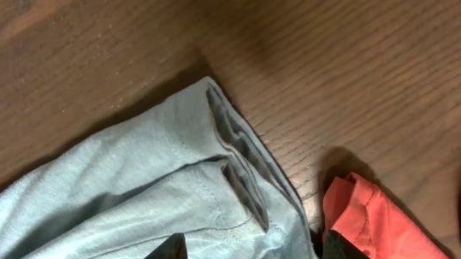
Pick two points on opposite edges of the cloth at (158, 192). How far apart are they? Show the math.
Physical size ~ 16.6 cm
Endpoints: (2, 193), (294, 192)
Size in pixels = sqrt((294 - 2)**2 + (193 - 192)**2) = 292 px
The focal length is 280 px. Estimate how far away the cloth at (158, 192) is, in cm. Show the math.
Distance from the camera = focal length * physical size / size in pixels = 280 * 16.6 / 292 = 15.9 cm
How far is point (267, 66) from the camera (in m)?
0.141
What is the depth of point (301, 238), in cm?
16.4
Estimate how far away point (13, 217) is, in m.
0.158
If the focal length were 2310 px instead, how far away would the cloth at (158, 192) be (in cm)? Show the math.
Distance from the camera = focal length * physical size / size in pixels = 2310 * 16.6 / 292 = 131.3 cm
